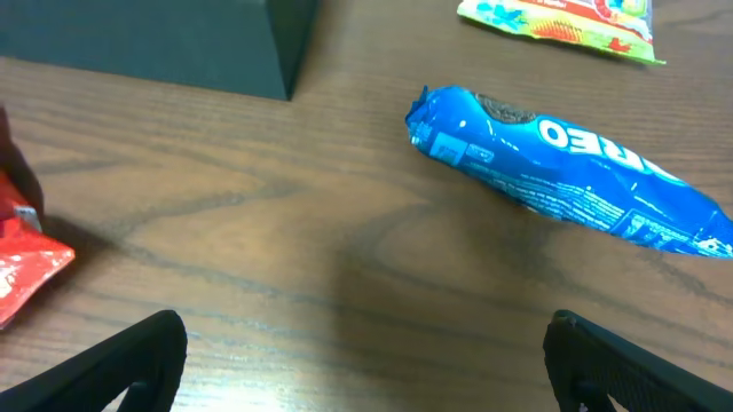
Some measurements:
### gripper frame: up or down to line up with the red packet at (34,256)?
Down.

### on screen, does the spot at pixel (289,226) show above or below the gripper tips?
Above.

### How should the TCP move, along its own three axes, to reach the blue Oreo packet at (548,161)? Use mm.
Right: 95 mm, up: 12 mm, forward: 113 mm.

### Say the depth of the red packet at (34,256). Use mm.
171 mm.

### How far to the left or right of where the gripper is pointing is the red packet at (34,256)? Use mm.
Left: 153 mm.

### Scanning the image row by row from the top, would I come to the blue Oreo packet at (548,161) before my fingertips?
Yes.

